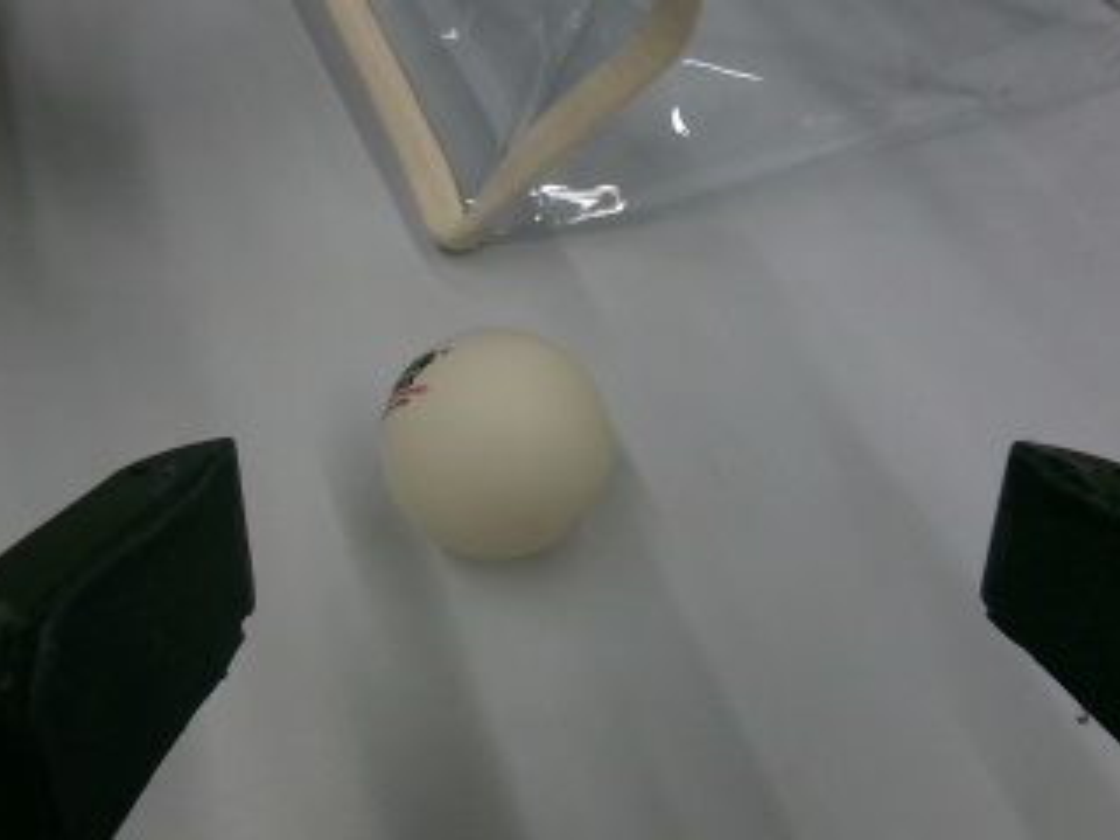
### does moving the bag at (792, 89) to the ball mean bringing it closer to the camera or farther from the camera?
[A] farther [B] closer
B

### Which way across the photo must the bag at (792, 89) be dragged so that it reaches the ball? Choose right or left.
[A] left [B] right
A

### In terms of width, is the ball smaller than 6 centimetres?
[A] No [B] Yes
B

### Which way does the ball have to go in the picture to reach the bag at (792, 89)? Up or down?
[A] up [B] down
A

